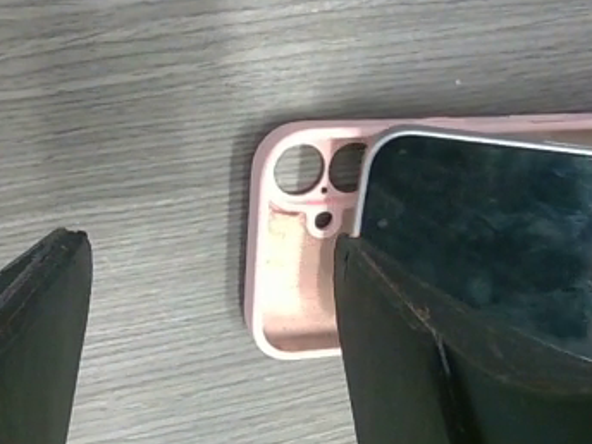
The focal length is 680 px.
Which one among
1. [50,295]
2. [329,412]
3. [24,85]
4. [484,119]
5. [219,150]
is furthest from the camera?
[329,412]

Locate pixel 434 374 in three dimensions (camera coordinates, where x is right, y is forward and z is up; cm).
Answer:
(1.6, 8.5, -1.8)

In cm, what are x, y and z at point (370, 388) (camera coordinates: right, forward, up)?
(1.2, 11.8, -2.8)

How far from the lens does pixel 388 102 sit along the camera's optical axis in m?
0.210

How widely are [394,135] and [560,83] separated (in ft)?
0.248

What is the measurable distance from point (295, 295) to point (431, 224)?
0.164ft

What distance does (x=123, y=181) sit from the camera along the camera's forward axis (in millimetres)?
188

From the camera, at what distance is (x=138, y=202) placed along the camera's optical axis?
0.192 metres

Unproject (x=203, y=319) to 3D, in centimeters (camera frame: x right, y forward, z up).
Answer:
(-2.9, 21.5, -3.0)

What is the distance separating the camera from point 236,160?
0.198 meters

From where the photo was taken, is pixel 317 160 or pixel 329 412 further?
pixel 329 412

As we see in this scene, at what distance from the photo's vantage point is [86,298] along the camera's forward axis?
0.143 meters

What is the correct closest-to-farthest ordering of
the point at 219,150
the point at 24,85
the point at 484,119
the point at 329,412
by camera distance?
the point at 24,85, the point at 219,150, the point at 484,119, the point at 329,412

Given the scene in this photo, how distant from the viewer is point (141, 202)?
193 mm

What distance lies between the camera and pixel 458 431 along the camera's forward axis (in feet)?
0.256

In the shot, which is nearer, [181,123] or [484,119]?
[181,123]

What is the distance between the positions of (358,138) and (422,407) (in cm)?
12.5

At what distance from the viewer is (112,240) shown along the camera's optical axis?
194 mm

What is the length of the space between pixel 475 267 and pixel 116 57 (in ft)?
0.380

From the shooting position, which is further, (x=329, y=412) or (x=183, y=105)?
(x=329, y=412)

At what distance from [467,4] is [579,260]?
0.082 m

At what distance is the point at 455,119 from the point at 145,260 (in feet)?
0.346

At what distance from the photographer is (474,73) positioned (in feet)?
0.712
